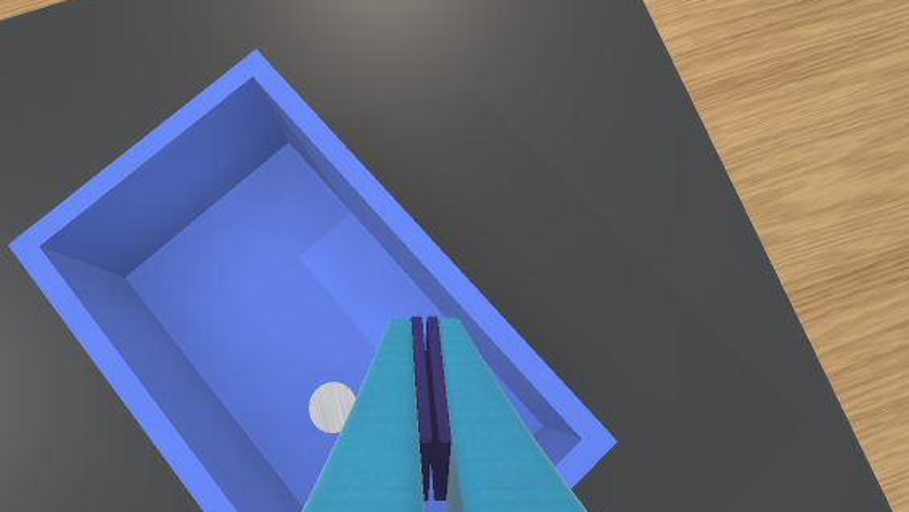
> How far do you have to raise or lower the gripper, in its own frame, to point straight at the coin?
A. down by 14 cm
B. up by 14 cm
A
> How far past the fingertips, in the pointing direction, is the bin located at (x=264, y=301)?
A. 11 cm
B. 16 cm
B
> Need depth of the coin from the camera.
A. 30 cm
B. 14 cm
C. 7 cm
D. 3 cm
A
